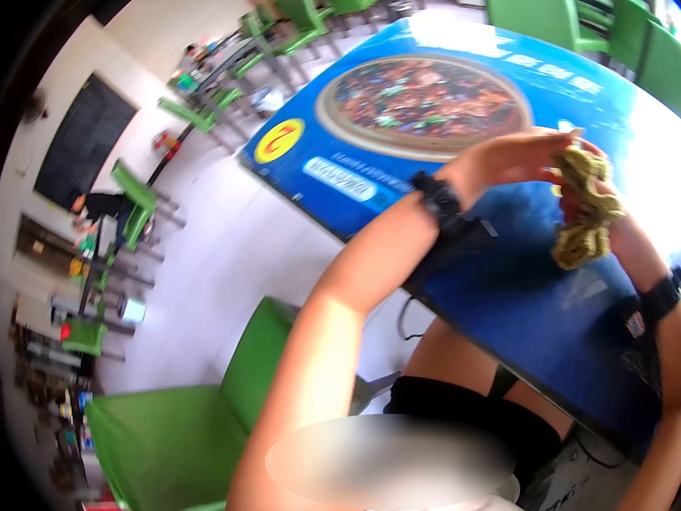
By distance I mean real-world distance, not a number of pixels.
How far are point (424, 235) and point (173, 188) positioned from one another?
3.00 metres

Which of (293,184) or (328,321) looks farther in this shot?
(293,184)

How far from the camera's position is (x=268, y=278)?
5.254 ft

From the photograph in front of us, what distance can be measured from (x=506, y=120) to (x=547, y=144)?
19.6 cm

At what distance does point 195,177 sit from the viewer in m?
2.21

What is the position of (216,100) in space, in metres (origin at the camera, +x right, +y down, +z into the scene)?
(-1.165, -1.395, 1.894)

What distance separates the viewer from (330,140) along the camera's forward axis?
445mm

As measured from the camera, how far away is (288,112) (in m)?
0.56

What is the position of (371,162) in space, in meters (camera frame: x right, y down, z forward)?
(0.046, -0.142, 0.384)

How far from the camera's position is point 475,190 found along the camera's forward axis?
0.25m

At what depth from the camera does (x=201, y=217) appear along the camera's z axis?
76.34 inches

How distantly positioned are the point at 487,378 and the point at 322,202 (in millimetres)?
457

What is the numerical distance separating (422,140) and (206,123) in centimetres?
210.9

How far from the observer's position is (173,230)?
7.186 ft

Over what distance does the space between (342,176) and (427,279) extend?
21.4 cm

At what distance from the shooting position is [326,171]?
41.8 centimetres

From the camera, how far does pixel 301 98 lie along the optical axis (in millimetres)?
560

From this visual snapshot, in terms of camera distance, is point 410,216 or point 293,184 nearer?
point 410,216

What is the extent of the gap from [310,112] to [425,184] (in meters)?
0.39

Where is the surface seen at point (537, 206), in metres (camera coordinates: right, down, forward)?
(0.242, -0.063, 0.254)
